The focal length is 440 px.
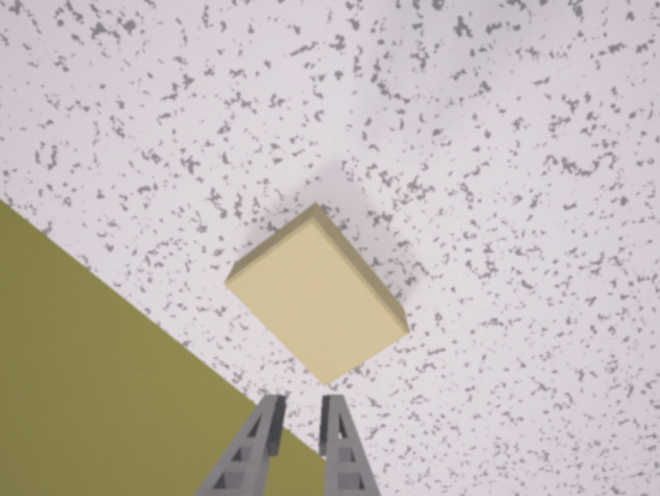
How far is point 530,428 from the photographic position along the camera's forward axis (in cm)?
23.7

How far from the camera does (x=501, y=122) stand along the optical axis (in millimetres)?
178

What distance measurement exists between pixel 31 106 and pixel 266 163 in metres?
0.095

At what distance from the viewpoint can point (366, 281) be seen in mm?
182

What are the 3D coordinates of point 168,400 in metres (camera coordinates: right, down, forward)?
(-0.085, 0.081, 0.241)

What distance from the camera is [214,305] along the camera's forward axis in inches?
8.47

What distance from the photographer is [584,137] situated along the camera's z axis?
0.179 meters

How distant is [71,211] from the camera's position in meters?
0.200

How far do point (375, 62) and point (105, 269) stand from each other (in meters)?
0.151

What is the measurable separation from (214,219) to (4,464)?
0.202 m

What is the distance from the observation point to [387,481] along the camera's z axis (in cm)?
25.5

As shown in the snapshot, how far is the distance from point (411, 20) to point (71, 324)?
0.209 meters

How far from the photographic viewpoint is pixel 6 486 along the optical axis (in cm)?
26.9

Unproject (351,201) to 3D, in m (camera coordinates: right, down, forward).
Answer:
(0.010, -0.020, 0.193)
